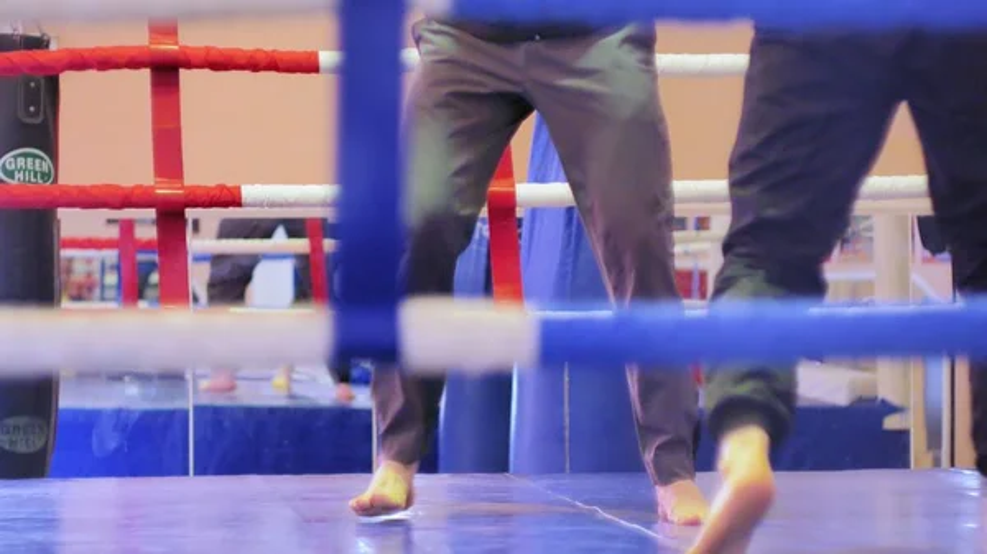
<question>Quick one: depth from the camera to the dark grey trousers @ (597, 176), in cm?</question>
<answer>Depth: 414.0 cm.</answer>
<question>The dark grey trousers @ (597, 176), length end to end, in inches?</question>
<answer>close to 36.2 in</answer>
